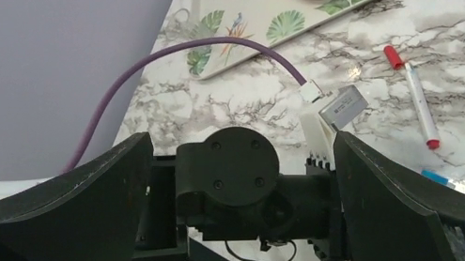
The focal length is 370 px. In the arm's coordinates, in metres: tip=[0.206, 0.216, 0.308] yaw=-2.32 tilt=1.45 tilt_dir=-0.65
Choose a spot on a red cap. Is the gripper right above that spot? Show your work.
Red cap: at (391, 53)
Going straight down, the gripper lands at: (441, 238)
Offset right in the image ≈ -0.001 m
Offset up in the image ≈ 0.209 m
Image right, in the arm's axes = (cos(yaw), sin(yaw)) = (cos(-2.32), sin(-2.32)) = (-0.681, -0.732)
Image up, in the arm's axes = (-sin(yaw), cos(yaw)) = (0.732, -0.681)
Move = offset right × image right + offset up × image up = -0.001 × (-0.681, -0.732) + 0.209 × (0.732, -0.681) = (0.154, -0.142) m
Target = tip + move = (0.206, 0.216) + (0.154, -0.142) = (0.360, 0.074) m
Length of the move = √(0.154² + (-0.142)²) = 0.209 m
Lined up (within 0.02 m)? 0.209 ≥ 0.02, so no
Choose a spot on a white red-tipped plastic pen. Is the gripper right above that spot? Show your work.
White red-tipped plastic pen: at (430, 133)
Going straight down, the gripper lands at: (441, 238)
Offset right in the image ≈ 0.018 m (as if seen from straight overhead; perspective puts the point's pixel left of the landing spot)
Offset up in the image ≈ 0.100 m
Image right, in the arm's axes = (cos(yaw), sin(yaw)) = (cos(-2.32), sin(-2.32)) = (-0.681, -0.732)
Image up, in the arm's axes = (-sin(yaw), cos(yaw)) = (0.732, -0.681)
Move = offset right × image right + offset up × image up = 0.018 × (-0.681, -0.732) + 0.100 × (0.732, -0.681) = (0.061, -0.081) m
Target = tip + move = (0.206, 0.216) + (0.061, -0.081) = (0.267, 0.135) m
Length of the move = √(0.061² + (-0.081)²) = 0.101 m
Lined up (within 0.02 m)? 0.101 ≥ 0.02, so no
